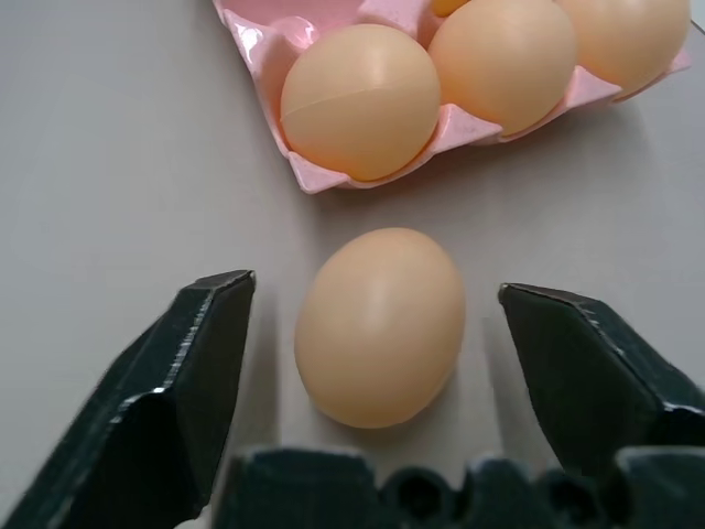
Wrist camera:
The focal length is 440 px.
the spot at x=345, y=251 camera distance: 103 millimeters
the spot at x=494, y=375 depth from viewpoint: 117 millimeters
lens-to-spot at x=235, y=23 distance: 126 millimeters
the spot at x=227, y=204 distance to camera: 136 millimeters
lens-to-spot at x=336, y=153 distance: 112 millimeters
est. distance the spot at x=629, y=377 to the spot at x=345, y=251: 61 millimeters
the spot at x=438, y=341 observed depth: 94 millimeters
